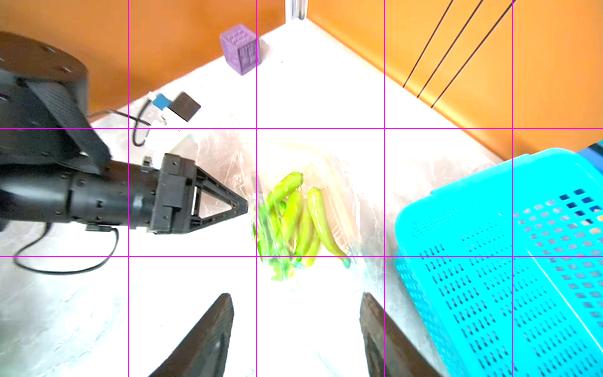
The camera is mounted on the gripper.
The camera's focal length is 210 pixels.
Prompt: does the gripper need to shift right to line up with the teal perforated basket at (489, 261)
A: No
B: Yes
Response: B

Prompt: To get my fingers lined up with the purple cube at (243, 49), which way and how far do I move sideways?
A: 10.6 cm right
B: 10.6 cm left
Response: B

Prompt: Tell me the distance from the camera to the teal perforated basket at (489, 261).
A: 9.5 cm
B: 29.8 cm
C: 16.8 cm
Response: B

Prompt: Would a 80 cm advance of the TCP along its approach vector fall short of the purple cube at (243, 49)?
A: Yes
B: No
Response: B

